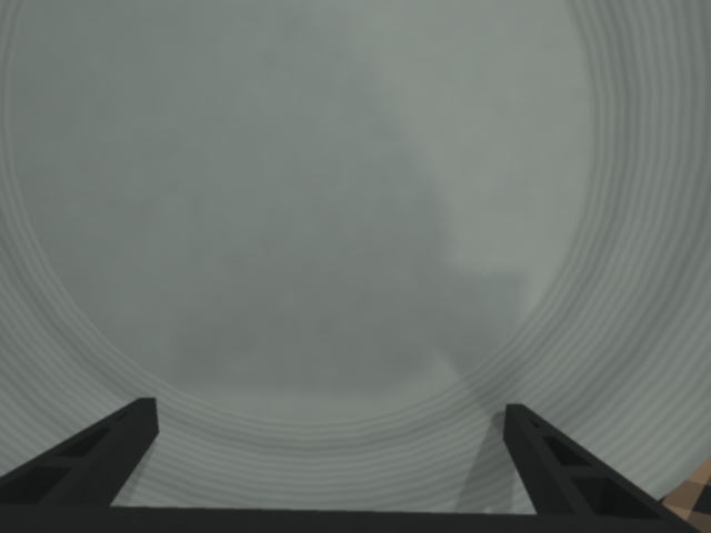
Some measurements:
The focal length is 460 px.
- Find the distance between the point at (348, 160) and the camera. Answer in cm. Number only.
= 10.8
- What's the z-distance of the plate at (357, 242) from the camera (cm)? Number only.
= 11.3
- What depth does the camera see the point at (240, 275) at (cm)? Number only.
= 11.6
